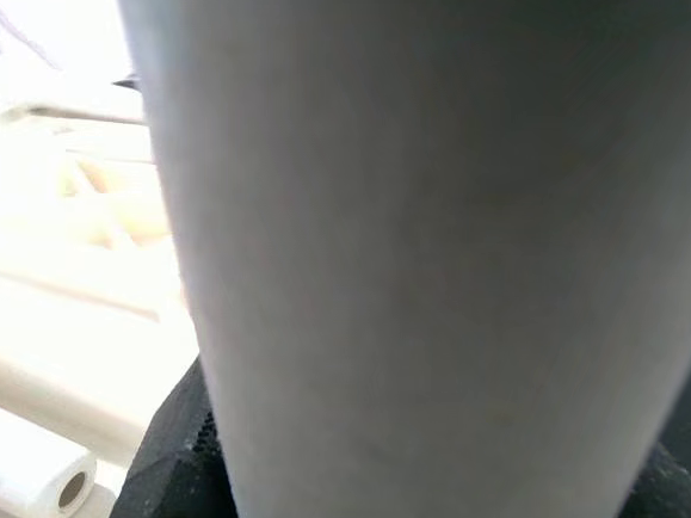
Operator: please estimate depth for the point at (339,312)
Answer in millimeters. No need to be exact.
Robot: about 49 mm
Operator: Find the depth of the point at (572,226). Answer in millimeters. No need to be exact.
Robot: about 45 mm
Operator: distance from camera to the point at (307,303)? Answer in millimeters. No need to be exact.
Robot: about 50 mm
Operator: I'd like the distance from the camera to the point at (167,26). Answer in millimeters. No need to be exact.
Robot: about 43 mm
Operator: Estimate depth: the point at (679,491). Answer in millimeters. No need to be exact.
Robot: about 63 mm
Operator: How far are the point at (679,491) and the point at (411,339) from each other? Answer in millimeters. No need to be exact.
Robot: about 43 mm
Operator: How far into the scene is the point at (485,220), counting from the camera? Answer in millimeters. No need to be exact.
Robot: about 44 mm
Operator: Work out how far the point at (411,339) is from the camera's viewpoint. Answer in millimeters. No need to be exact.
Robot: about 50 mm
